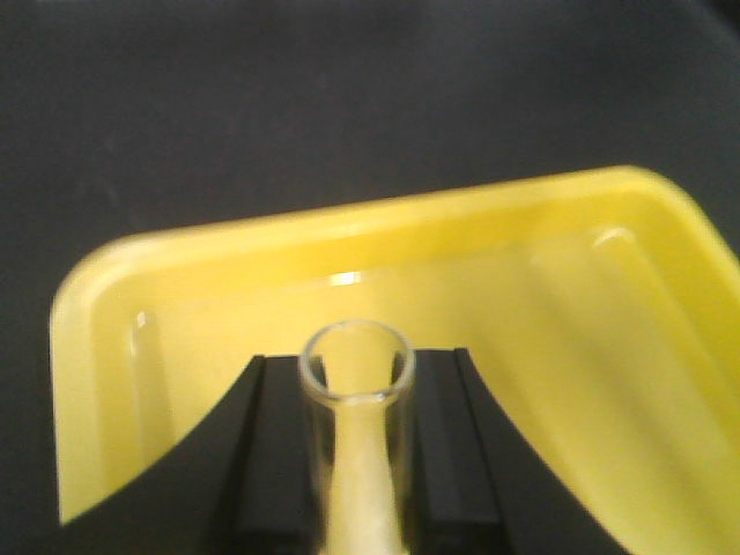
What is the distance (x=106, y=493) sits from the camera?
19.2 centimetres

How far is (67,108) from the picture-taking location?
0.309 m

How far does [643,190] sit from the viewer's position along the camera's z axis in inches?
12.54

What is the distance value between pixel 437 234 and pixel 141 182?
15.3 cm

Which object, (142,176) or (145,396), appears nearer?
(145,396)

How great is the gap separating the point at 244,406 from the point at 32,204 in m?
0.234

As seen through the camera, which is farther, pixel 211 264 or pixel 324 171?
pixel 324 171

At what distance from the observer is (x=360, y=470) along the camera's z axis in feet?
0.321

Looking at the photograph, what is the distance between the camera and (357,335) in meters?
0.113

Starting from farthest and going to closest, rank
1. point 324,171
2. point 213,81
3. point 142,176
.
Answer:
point 213,81, point 324,171, point 142,176

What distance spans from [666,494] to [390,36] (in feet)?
1.029

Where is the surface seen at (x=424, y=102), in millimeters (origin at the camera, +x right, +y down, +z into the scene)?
(43, -96, 365)

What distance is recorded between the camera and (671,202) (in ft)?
1.039

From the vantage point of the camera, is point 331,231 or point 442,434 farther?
point 331,231

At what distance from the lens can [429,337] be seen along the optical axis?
0.279m

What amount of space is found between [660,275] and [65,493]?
0.306 meters

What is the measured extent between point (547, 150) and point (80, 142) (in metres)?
0.271

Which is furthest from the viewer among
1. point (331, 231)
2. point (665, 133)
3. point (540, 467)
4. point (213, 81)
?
point (665, 133)

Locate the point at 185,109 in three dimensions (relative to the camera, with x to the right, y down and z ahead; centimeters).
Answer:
(-9.7, -8.1, 32.4)

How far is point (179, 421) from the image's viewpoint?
0.237m

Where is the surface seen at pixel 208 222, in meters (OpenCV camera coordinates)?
(-0.074, -0.015, 0.286)

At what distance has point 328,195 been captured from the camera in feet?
1.013
